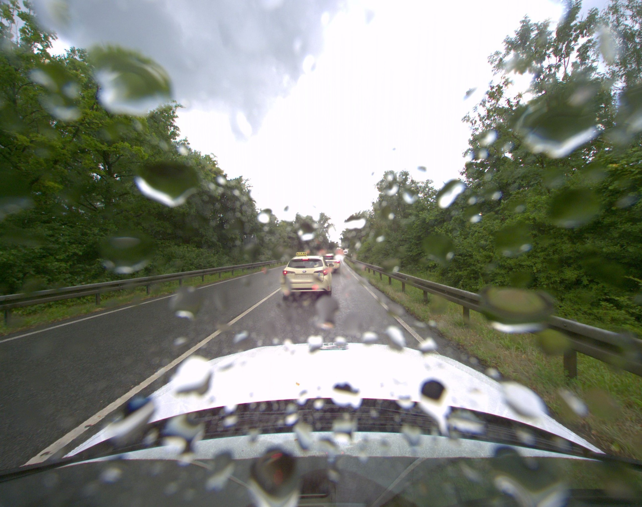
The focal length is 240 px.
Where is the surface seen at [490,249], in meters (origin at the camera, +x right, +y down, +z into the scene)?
(6.05, -0.10, 8.79)

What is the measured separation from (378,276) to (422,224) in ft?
15.0

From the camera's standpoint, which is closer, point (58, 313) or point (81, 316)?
point (81, 316)

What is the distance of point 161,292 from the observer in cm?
979

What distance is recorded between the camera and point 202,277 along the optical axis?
43.9ft

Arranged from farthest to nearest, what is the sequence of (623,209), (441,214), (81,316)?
(441,214) > (81,316) > (623,209)

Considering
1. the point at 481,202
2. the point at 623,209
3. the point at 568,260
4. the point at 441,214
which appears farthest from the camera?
the point at 441,214

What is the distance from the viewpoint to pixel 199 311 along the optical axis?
21.3 ft

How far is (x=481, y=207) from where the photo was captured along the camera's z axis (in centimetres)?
1385

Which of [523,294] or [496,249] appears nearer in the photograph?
[523,294]

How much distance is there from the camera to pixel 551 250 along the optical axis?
7.10 meters

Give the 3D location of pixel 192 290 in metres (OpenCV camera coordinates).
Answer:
(-5.79, 1.65, 10.42)

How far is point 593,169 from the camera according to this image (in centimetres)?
557

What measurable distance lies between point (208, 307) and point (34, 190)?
905 centimetres

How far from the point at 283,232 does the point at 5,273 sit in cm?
4847

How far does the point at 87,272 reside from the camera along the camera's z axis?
921cm

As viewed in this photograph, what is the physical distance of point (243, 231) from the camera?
31076 millimetres

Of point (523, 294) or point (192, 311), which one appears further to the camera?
point (523, 294)

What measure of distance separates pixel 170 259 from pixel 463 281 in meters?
16.3

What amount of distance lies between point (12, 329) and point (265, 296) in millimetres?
5783

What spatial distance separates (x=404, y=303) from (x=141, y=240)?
60.6 ft

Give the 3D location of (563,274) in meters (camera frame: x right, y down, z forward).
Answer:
(6.21, 0.57, 6.27)

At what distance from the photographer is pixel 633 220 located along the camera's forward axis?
533 cm
